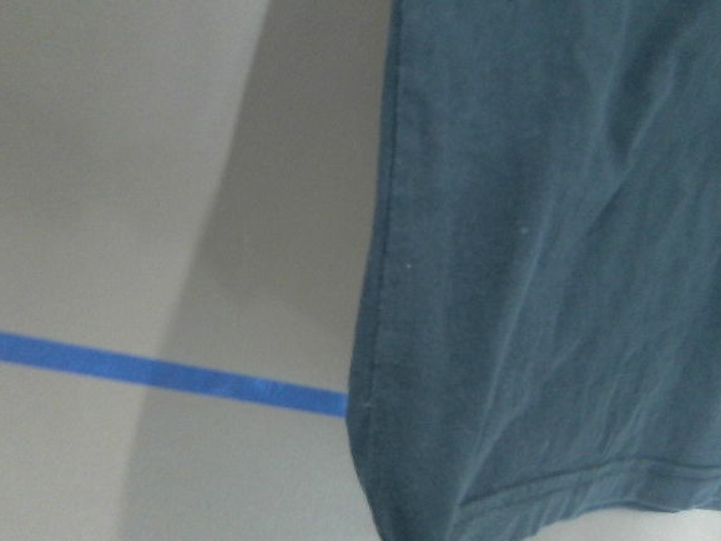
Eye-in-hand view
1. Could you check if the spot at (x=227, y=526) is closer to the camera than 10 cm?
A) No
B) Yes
A)
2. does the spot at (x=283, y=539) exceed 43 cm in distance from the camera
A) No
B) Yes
A)
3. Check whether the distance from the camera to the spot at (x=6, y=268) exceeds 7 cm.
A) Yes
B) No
A)
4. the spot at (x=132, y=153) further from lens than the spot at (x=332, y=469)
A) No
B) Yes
A)
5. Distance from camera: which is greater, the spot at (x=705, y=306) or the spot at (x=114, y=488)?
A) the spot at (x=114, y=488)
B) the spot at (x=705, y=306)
B)
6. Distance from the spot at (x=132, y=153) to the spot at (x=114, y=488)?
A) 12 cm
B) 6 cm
A)
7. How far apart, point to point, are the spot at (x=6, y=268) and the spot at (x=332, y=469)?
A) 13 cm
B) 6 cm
A)
